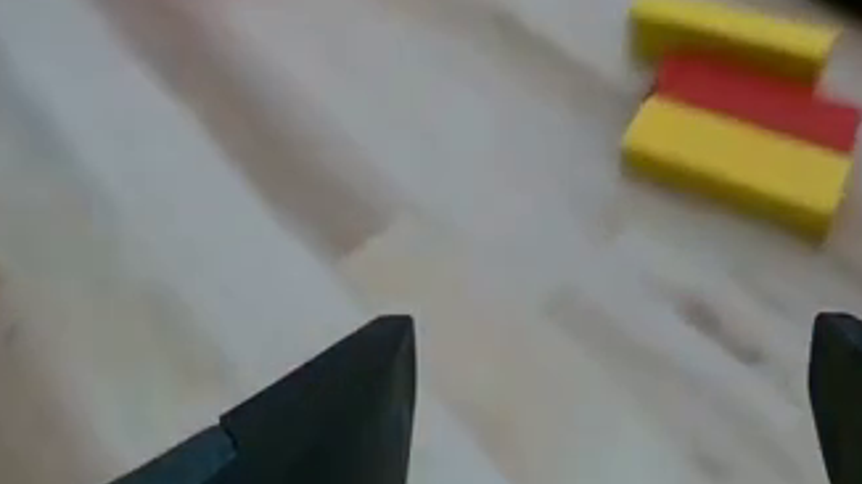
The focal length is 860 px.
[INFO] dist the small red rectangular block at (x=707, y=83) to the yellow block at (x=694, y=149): 34 mm
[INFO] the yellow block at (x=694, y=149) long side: 75 mm
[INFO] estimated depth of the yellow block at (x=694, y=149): 299 mm
